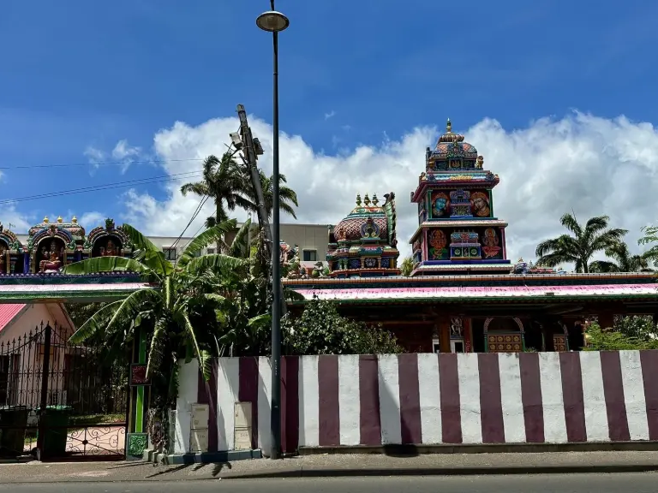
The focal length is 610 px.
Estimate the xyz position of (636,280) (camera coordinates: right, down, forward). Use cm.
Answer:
(1003, 111, 2000)

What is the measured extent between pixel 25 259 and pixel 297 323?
22.1 ft

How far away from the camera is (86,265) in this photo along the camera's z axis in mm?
12580

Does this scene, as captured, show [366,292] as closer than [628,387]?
No

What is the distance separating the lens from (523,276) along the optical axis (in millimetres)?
19939

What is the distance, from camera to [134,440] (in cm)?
1222

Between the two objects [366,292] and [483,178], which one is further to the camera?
[483,178]

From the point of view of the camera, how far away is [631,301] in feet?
65.8

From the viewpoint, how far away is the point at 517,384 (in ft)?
38.6

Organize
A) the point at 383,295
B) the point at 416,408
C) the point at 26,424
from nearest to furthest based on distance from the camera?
the point at 416,408 → the point at 26,424 → the point at 383,295

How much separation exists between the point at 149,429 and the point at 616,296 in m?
14.8

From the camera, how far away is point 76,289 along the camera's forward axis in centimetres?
1352

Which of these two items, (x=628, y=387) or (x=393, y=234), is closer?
(x=628, y=387)

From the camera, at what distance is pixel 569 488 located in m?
8.99

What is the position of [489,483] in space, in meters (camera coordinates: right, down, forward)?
(2.49, 3.68, 9.51)

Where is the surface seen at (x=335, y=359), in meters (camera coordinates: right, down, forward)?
(0.12, 2.19, 11.87)

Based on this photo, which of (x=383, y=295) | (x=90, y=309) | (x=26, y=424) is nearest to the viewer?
(x=26, y=424)

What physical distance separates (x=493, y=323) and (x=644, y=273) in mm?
6722

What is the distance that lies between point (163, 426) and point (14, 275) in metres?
5.15

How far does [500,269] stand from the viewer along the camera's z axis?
78.3ft

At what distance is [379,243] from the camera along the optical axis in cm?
2504

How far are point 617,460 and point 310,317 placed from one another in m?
6.53

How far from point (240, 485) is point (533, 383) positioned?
585 cm
